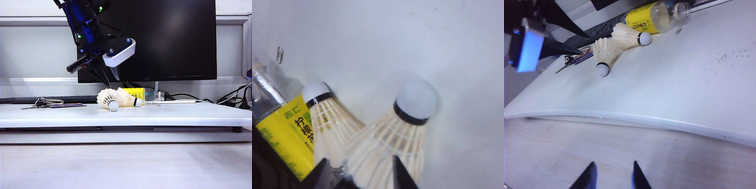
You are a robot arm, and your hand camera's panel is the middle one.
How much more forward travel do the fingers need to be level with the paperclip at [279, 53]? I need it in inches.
About 6.3 inches.

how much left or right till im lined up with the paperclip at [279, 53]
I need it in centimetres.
11.0 centimetres to the left.

